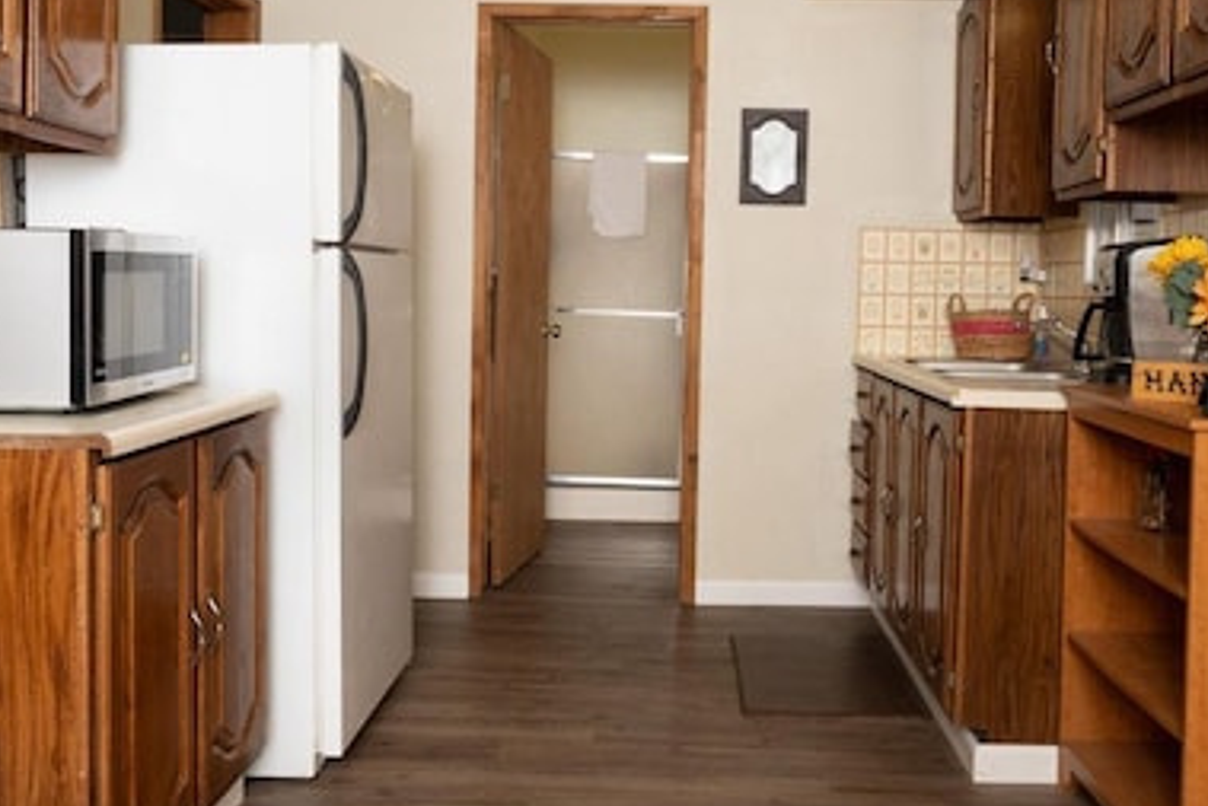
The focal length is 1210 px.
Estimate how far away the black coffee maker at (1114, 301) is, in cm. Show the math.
Endpoints: (1142, 239), (1101, 380)
Real span ≈ 37.2 cm
Span in the image = sqrt((1142 - 1101)^2 + (380 - 239)^2) = 147 px
Distance from the camera = focal length * real span / span in the image = 1210 * 37.2 / 147 = 306.2 cm
